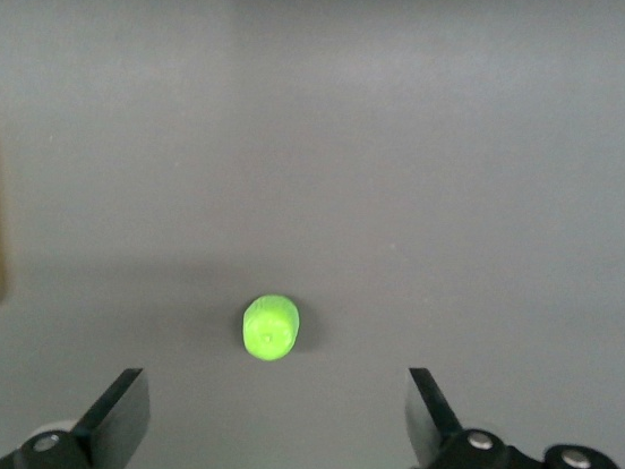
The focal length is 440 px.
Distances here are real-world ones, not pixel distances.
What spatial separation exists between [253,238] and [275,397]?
23.0 cm

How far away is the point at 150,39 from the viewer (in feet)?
1.69

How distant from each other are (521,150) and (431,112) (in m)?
0.12

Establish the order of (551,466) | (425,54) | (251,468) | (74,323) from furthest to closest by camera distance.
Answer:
(251,468)
(74,323)
(425,54)
(551,466)

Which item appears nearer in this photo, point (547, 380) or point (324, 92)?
point (324, 92)

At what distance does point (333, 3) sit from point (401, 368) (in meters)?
0.47

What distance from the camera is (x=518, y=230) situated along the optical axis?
565 millimetres

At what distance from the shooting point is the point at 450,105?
532mm

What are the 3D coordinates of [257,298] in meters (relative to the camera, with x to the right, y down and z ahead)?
(-0.074, 0.085, 0.585)

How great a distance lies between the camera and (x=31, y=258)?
1.886ft

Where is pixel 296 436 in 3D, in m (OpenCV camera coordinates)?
(-0.024, 0.291, 0.631)

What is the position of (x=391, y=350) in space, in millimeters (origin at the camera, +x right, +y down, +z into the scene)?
(107, 158, 601)

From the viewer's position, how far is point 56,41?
516 millimetres

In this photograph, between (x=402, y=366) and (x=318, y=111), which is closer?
(x=318, y=111)

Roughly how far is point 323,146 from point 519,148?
24.1 centimetres

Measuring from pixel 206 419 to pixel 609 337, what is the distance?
1.854 feet

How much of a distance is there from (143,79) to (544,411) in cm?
69.3

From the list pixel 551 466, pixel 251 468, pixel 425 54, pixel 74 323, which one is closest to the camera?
pixel 551 466

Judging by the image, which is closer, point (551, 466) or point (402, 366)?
point (551, 466)

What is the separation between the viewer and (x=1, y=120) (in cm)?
53.6

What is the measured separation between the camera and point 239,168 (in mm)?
549

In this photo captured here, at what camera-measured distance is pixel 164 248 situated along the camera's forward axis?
0.57 m

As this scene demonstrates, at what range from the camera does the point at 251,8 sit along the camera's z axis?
509mm
